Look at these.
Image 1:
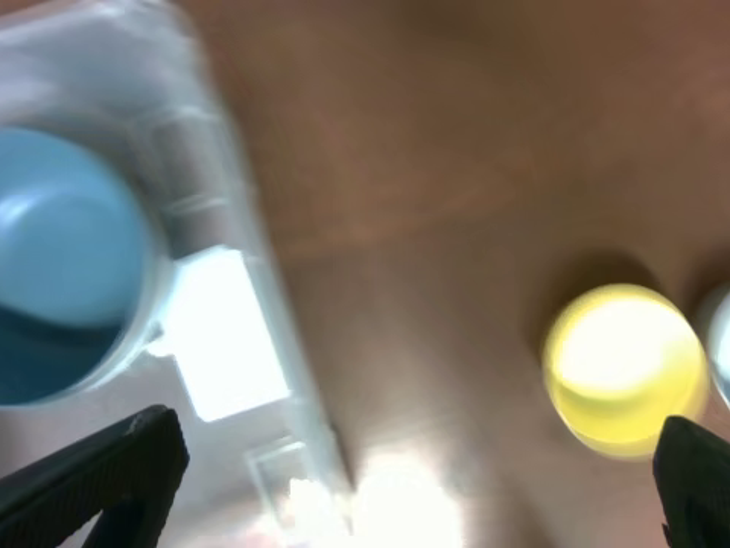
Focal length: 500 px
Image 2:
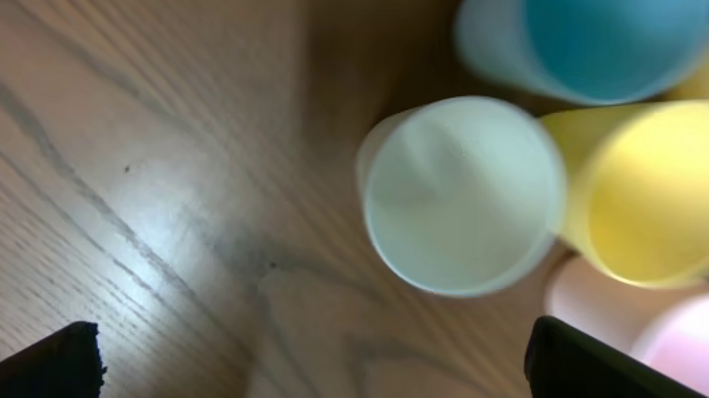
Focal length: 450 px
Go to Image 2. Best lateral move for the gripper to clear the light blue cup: left.
